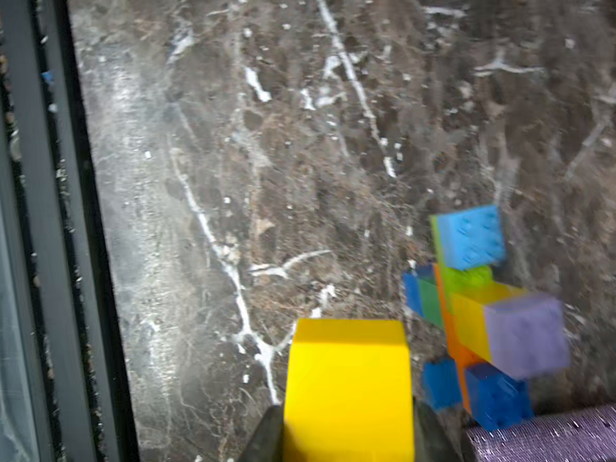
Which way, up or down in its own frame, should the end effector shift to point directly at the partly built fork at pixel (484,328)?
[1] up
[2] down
2
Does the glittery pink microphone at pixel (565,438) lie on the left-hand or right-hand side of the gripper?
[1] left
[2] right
2
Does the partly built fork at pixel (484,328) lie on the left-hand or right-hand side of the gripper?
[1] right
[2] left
1
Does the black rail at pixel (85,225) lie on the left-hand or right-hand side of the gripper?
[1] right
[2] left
2
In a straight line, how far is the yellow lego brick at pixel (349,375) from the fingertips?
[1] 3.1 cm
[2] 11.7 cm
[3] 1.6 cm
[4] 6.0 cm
3
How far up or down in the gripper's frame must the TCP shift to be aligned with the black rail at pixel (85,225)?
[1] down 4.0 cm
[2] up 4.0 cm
1
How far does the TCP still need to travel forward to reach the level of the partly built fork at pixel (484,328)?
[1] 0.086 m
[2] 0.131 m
1
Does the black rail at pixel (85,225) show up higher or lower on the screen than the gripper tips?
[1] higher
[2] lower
1
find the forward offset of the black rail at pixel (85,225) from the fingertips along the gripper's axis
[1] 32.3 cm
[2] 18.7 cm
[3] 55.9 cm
2
